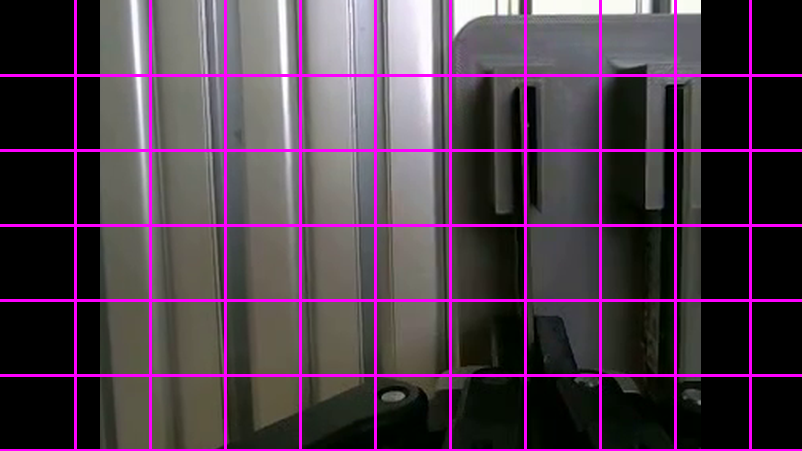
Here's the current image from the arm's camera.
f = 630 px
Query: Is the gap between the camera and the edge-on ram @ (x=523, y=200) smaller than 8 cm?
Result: no
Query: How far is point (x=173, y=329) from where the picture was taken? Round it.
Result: 19 cm
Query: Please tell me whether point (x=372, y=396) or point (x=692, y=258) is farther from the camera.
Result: point (x=692, y=258)
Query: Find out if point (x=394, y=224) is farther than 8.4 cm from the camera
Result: yes
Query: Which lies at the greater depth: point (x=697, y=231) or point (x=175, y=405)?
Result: point (x=175, y=405)
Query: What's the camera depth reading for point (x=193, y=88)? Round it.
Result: 18 cm
